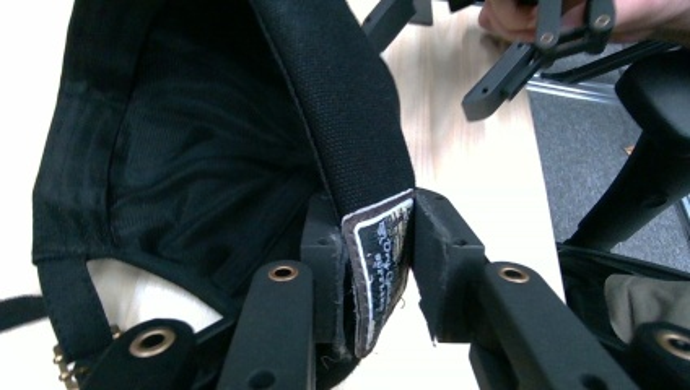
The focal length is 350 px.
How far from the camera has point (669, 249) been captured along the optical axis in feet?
3.25

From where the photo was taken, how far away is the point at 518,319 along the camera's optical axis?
58 millimetres

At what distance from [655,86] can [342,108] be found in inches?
11.70

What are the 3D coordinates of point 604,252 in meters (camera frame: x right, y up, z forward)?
(0.298, -0.066, 0.403)

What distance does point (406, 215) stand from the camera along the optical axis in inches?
3.78

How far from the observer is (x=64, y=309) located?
14.5cm

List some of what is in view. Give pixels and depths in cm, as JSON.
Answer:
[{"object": "cap", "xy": [202, 137], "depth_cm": 20.9}]

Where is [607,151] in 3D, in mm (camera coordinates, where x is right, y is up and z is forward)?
(838, 139, 1118)

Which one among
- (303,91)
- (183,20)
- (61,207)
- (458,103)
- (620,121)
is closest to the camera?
(303,91)

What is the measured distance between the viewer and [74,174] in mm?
180

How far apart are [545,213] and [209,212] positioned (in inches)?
7.68

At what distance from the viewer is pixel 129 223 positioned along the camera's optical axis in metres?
0.18

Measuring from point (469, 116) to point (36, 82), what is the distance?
0.28 m

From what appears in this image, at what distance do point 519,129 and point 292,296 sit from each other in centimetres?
23.1

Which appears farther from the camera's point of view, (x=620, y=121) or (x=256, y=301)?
(x=620, y=121)

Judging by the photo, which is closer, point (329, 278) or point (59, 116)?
point (329, 278)

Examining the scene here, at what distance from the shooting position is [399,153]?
0.10m

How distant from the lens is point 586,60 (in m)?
1.31
